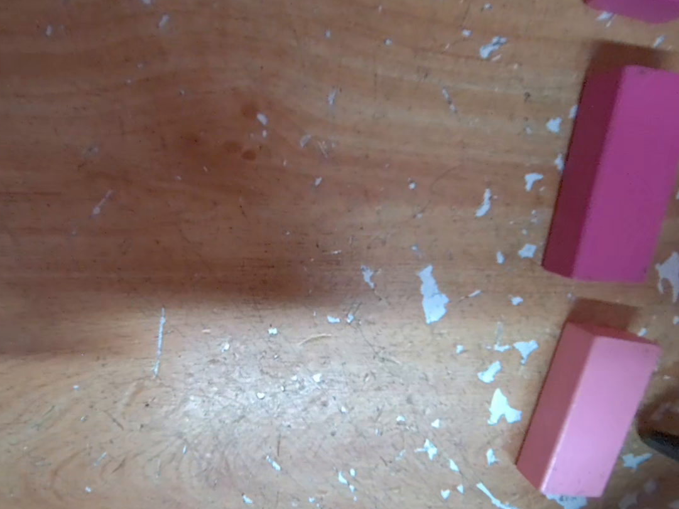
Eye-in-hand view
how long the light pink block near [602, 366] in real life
6.3 cm

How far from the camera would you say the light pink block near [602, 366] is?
14.7 cm

